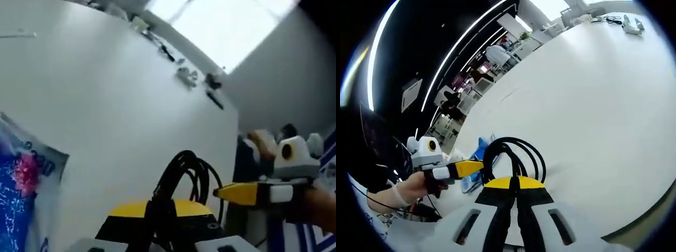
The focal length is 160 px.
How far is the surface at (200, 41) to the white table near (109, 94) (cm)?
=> 218.7 cm
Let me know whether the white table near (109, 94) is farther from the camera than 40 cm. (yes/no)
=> no
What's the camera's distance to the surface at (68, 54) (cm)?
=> 29.3 cm
